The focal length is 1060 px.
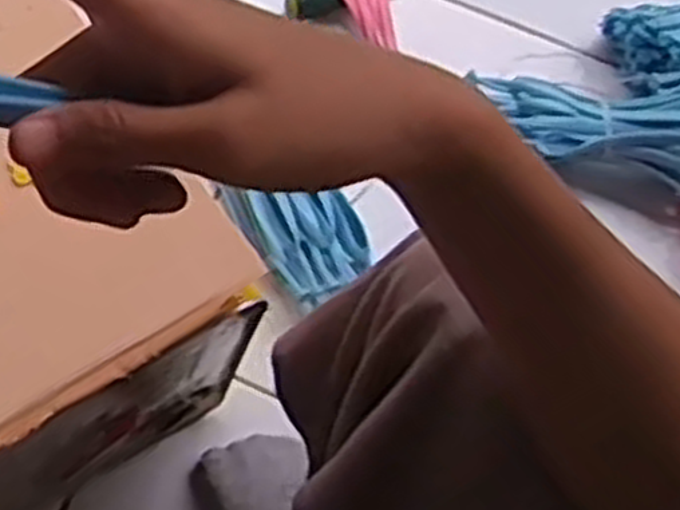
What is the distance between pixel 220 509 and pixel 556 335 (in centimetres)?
43.4

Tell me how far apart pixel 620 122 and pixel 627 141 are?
0.64 inches

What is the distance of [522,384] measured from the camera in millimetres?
363

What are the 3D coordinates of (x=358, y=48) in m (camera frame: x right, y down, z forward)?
(0.004, -0.056, 0.286)

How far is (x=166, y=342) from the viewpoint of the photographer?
519mm

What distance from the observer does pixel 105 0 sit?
249mm

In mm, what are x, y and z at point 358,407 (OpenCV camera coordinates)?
(5, 62, 458)

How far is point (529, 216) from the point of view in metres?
0.303

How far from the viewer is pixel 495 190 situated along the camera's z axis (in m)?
0.297

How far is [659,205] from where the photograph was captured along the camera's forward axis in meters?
0.887

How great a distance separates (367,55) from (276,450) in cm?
49.6

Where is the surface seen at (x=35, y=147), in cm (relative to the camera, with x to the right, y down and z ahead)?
(-7.5, -2.6, 25.1)

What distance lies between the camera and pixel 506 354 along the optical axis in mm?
358

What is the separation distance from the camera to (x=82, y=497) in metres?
0.727

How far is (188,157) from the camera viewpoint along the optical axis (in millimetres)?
255
